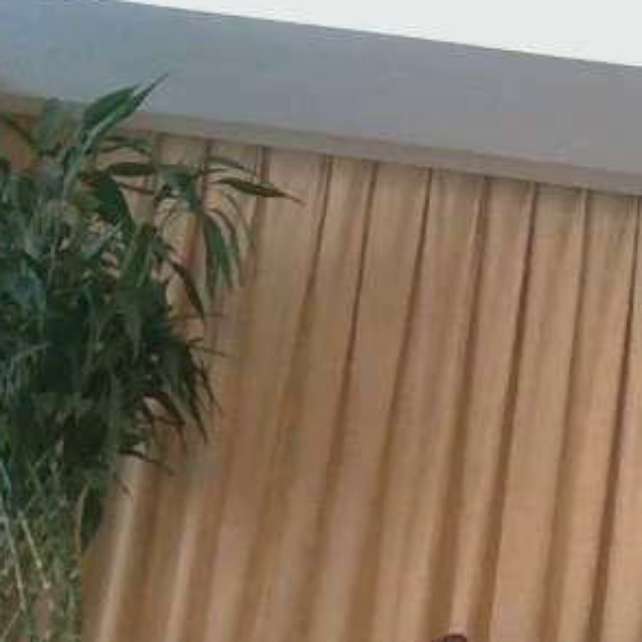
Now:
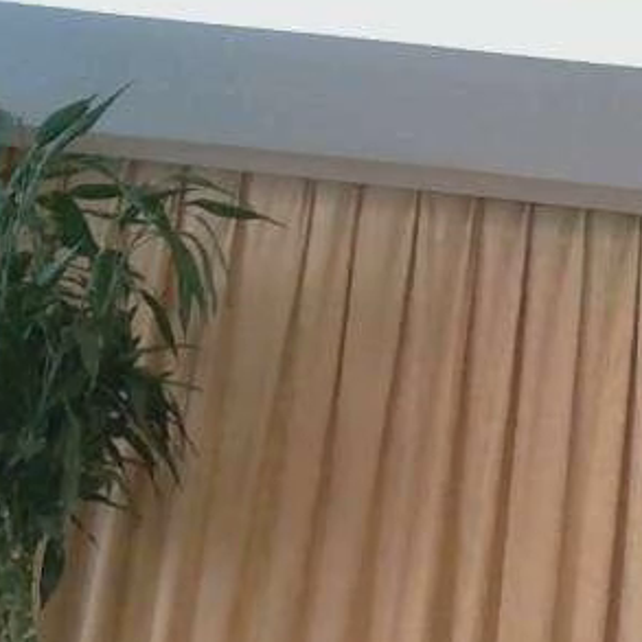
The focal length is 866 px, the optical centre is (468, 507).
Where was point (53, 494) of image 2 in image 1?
[95, 448]
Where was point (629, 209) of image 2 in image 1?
[629, 191]
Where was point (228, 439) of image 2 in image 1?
[249, 400]
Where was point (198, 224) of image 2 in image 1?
[226, 201]
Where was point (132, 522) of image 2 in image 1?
[162, 475]
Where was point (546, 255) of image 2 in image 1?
[549, 232]
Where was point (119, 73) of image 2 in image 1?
[153, 57]
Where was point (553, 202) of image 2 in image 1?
[556, 183]
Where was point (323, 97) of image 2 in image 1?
[343, 83]
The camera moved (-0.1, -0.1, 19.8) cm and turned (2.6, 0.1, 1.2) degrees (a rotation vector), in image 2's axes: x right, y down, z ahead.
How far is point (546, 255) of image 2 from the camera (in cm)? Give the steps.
Same point in image 1: (549, 232)
Lens distortion: small
Without the rotation = (549, 232) rotated by (-2.6, -0.1, -1.2) degrees = (541, 273)
Shift in y = 273 - 255 = 18 px
Pixels from centre = 273 - 507 = -234 px
Depth = (focal length · move down - pixels from centre · move ahead) / shift = (866 · (-0.1) - (-234) · 19.8) / 18 = (-86.6 - (-4633.2)) / 18 = 4546.6 / 18 = 252.6 cm
